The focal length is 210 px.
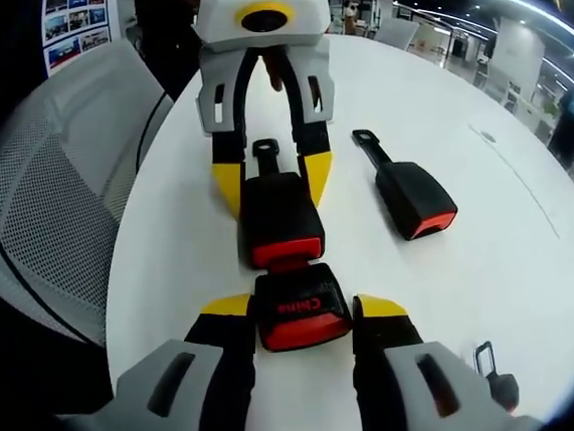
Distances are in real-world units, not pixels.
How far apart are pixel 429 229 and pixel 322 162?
0.105 m

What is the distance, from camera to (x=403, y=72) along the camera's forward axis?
47.9 cm

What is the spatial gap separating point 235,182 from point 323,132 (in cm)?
7.4

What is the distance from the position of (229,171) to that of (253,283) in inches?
3.20

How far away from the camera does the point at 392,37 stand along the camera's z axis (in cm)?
95.6

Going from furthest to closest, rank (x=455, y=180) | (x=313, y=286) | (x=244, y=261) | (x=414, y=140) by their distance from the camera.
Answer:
(x=414, y=140), (x=455, y=180), (x=244, y=261), (x=313, y=286)

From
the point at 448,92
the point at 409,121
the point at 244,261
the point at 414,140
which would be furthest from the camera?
the point at 448,92

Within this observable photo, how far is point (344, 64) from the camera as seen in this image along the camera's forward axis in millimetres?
484

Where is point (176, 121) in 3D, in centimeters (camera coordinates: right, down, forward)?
(-19.1, -15.9, 30.3)

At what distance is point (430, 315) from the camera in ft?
0.385

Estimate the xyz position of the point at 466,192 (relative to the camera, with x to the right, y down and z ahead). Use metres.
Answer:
(0.217, -0.025, 0.188)

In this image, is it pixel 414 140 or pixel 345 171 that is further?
pixel 414 140

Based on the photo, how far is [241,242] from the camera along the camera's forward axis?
0.163 m

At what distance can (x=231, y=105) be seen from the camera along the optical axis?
126 millimetres

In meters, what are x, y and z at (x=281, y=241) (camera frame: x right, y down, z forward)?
(-0.003, 0.016, 0.128)

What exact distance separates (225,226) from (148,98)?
0.335 metres

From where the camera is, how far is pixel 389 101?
32.3cm

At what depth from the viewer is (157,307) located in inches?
5.04

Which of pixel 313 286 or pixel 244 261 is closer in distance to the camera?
pixel 313 286

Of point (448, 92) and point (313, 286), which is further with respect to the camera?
point (448, 92)

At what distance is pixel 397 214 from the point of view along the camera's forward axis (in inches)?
6.18

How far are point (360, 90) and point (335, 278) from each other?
38.6 cm

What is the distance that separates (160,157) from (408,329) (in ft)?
0.997
